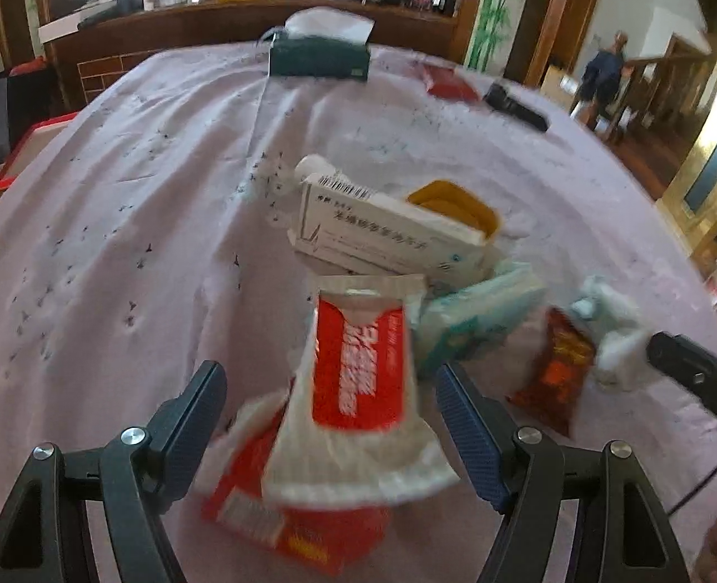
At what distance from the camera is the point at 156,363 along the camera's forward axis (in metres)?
0.163

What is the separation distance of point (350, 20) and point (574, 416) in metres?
0.538

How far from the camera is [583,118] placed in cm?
234.5

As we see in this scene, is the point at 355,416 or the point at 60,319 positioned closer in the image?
the point at 355,416

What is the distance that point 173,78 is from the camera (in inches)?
15.46

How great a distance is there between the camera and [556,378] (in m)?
0.166

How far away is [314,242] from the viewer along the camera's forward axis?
219 mm

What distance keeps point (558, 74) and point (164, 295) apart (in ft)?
12.583

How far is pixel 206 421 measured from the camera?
9.0cm

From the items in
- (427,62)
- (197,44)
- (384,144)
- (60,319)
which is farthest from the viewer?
(197,44)

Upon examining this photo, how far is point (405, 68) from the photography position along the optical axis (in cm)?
50.0

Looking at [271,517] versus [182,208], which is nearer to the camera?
[271,517]

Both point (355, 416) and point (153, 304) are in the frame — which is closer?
point (355, 416)

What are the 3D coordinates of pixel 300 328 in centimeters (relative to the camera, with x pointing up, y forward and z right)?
(-2.1, 19.3, -3.3)

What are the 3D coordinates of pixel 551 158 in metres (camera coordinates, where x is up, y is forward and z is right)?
(0.178, 0.394, 0.272)

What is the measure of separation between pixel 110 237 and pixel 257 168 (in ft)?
0.407

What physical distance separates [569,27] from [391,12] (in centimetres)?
466.9

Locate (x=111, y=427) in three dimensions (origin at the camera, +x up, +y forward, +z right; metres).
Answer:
(-0.074, 0.134, -0.126)

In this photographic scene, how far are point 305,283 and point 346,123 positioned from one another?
22.3 cm

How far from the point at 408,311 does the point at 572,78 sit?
377.8 centimetres

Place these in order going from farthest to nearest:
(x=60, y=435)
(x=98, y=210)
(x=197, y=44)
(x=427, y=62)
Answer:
(x=197, y=44), (x=427, y=62), (x=98, y=210), (x=60, y=435)

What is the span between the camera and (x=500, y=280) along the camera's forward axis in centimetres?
16.7

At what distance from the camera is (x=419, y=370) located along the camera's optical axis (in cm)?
16.7
